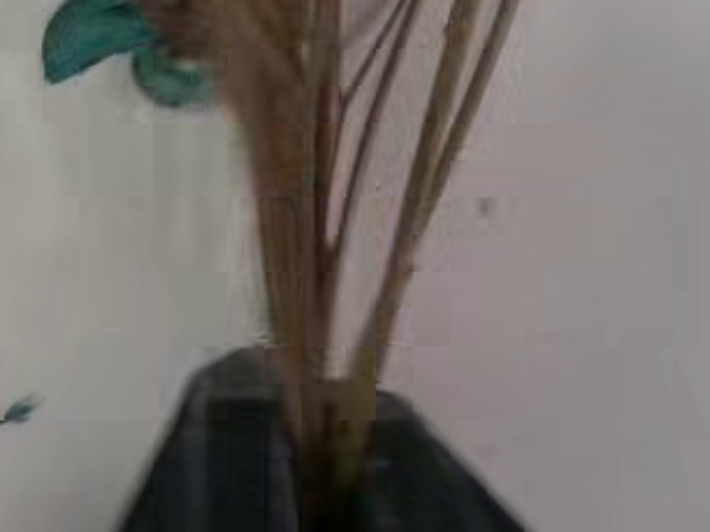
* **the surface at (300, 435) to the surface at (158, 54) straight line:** 51 millimetres
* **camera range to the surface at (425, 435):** 78 millimetres
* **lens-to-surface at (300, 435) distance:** 78 millimetres
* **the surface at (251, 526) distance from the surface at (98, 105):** 69 millimetres
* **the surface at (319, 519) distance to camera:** 75 millimetres
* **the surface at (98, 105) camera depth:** 117 millimetres
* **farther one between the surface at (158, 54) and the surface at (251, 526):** The surface at (158, 54)
